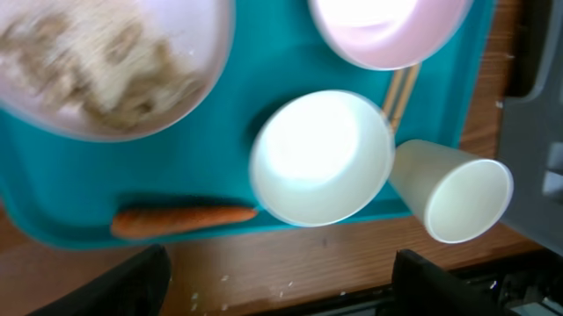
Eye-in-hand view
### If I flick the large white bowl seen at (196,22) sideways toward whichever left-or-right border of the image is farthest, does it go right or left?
right

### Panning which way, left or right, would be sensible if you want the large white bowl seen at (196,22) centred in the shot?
left

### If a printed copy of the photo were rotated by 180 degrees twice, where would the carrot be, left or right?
left

